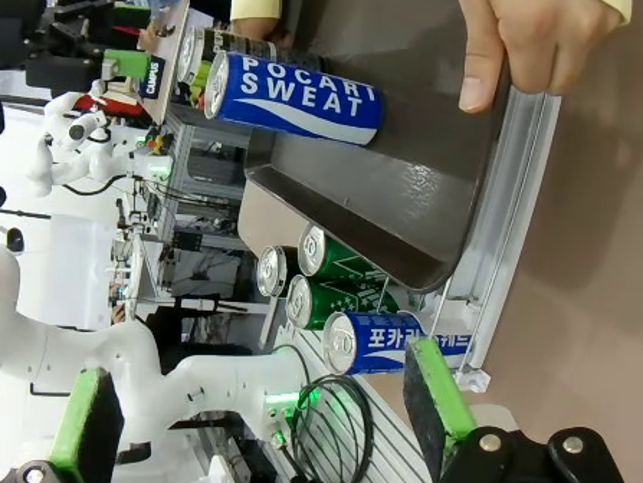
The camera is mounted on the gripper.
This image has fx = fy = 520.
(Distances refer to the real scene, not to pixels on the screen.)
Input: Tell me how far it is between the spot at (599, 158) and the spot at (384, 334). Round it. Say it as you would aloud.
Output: nine inches
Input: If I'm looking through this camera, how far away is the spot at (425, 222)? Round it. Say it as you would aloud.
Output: fifteen inches
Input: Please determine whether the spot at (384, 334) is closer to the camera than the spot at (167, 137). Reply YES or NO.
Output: YES
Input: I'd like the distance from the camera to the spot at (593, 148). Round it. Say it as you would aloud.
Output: fifteen inches
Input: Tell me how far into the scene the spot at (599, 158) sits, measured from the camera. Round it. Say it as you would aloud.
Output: fifteen inches
